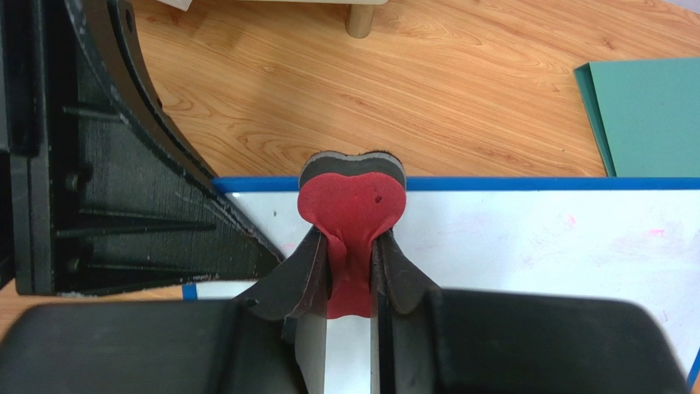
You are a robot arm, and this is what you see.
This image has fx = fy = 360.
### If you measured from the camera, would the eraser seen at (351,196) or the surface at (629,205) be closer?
It looks like the eraser seen at (351,196) is nearer.

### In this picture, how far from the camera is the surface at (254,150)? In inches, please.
It's roughly 12 in from the lens.

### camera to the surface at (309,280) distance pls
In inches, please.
The camera is 4 in from the surface at (309,280).

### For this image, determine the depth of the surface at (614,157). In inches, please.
Around 13 in.

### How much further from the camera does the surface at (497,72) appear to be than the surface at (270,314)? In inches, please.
Roughly 11 in farther from the camera.

